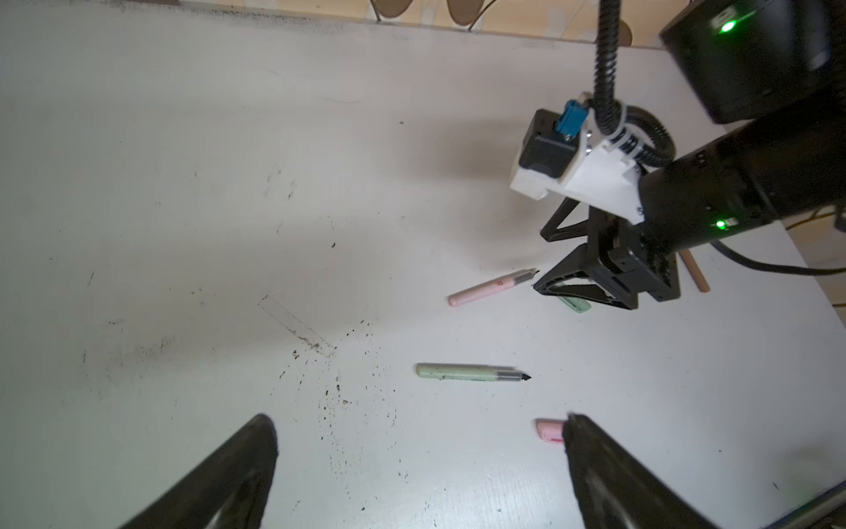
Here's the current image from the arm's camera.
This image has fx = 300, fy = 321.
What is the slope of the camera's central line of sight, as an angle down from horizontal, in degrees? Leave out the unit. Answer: 66
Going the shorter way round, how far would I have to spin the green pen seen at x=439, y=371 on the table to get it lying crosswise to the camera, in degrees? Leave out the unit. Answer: 1
